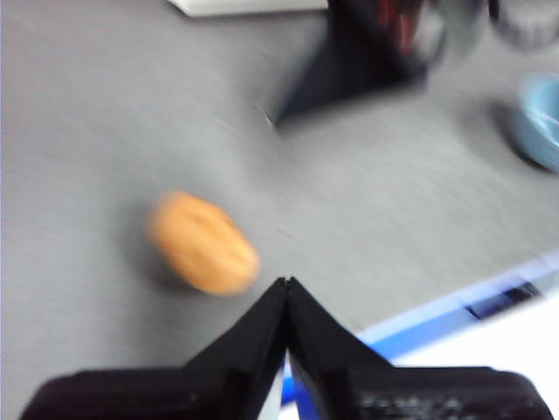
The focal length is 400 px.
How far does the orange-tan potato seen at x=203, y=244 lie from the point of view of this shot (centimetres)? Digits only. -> 30.5
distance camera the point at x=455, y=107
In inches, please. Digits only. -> 19.7
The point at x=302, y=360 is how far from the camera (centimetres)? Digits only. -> 9.2
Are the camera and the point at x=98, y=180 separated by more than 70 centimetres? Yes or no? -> no
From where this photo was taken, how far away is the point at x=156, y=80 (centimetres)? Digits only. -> 44.1
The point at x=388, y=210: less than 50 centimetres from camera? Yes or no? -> yes
